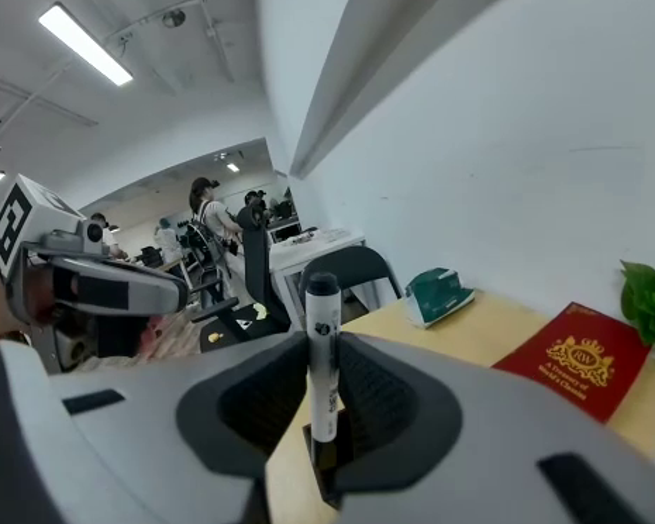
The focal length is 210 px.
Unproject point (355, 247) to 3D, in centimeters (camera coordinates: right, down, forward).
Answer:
(14.3, -7.3, 107.2)

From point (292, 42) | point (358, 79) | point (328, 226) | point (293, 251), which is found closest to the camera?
point (358, 79)

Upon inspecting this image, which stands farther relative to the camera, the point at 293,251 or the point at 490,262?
the point at 293,251

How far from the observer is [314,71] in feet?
1.965

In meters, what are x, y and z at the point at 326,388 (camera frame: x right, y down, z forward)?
(-0.001, 0.072, 0.116)

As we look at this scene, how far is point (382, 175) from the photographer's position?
2.642ft

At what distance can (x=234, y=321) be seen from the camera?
1.033 metres

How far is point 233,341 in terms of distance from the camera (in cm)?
113.5

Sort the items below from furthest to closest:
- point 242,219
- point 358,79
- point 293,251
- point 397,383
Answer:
point 293,251, point 242,219, point 358,79, point 397,383

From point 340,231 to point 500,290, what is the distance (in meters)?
1.215

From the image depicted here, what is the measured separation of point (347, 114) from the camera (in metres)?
0.857

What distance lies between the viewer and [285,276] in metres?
1.255

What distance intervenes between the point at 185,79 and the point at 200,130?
2.807 ft

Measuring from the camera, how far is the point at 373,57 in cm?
48.7

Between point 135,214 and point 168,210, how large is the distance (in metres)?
0.867

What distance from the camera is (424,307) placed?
451 millimetres

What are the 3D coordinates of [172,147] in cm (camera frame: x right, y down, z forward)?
(-241.9, -170.1, 254.3)

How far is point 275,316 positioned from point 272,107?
2.649 m

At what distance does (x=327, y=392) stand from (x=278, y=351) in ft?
0.158

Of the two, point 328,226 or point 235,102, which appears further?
point 235,102

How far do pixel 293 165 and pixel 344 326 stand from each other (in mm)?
2202

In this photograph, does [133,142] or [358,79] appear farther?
[133,142]

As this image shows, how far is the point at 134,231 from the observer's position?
13.436 feet
